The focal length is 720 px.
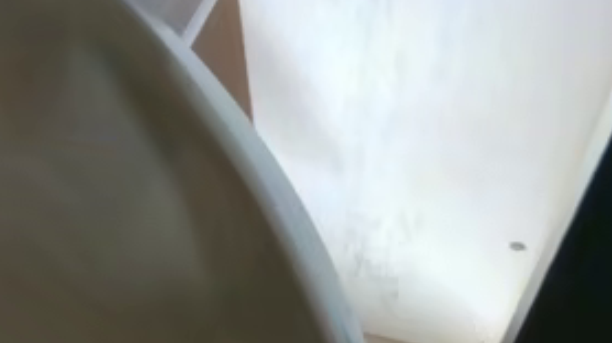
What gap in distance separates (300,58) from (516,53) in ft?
0.718

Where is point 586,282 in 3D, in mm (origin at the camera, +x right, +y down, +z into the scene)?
(354, 139, 858)

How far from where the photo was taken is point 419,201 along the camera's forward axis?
0.867 m

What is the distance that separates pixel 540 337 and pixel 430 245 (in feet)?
0.771

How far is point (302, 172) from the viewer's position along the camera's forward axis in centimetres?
89.6

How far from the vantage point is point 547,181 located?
0.769 m

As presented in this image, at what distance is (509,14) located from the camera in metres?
0.628

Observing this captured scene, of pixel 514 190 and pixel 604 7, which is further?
pixel 514 190

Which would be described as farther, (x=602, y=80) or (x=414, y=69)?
(x=414, y=69)

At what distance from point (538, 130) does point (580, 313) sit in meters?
0.330

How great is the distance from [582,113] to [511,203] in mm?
164

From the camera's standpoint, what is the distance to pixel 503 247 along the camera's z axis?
881 mm

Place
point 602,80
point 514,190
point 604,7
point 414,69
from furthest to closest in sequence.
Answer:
point 514,190, point 414,69, point 602,80, point 604,7

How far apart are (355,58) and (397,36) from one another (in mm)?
56

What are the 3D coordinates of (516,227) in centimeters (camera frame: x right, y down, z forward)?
(25.5, 6.7, 84.3)

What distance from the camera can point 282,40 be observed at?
2.428 feet

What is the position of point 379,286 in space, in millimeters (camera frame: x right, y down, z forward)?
(110, 171, 1044)

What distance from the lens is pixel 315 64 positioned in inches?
29.52

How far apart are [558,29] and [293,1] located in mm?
244

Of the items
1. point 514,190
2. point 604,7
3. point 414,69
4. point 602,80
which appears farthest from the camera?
point 514,190

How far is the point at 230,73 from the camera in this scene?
2.298ft

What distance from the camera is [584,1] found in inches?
23.40
